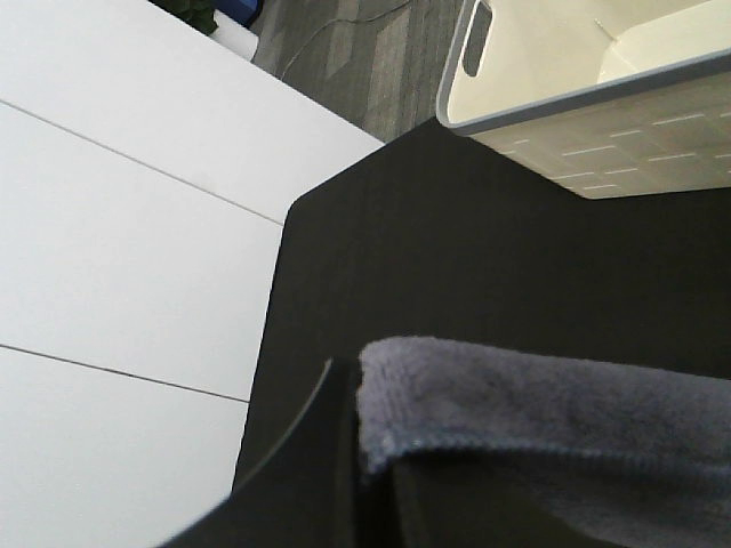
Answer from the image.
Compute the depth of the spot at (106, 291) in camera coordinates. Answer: The spot at (106, 291) sits about 1.001 metres away.
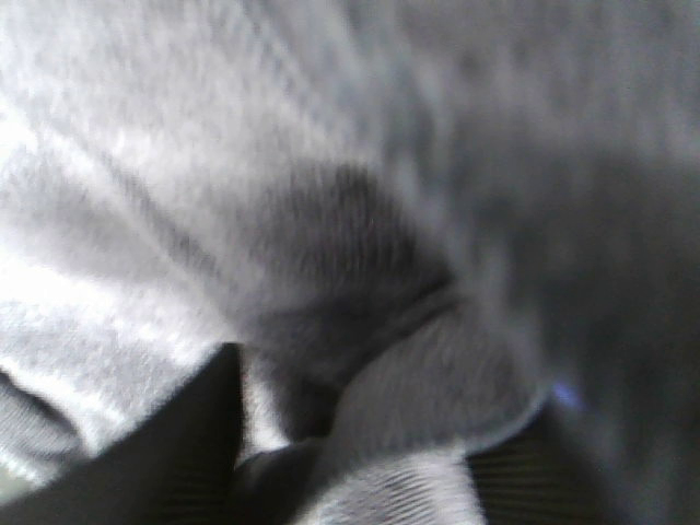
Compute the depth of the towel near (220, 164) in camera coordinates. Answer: The towel near (220, 164) sits about 0.097 metres away.
